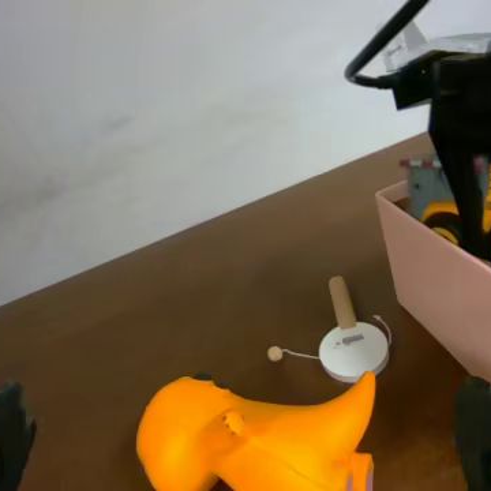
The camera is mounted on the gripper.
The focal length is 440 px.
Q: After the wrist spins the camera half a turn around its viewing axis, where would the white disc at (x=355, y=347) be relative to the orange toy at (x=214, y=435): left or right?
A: Left
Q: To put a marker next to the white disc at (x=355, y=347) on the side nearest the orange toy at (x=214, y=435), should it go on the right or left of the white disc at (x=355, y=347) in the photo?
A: Left
